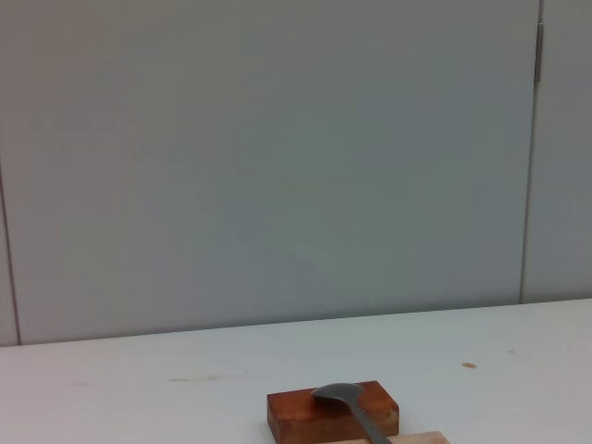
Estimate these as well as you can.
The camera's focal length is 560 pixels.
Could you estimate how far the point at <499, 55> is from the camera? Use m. 0.425 m
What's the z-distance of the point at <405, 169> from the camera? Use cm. 43.6 cm
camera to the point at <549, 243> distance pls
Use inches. 19.0 in
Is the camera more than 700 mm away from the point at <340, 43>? No
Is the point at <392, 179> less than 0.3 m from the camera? No
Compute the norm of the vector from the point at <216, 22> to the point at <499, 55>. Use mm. 211 mm
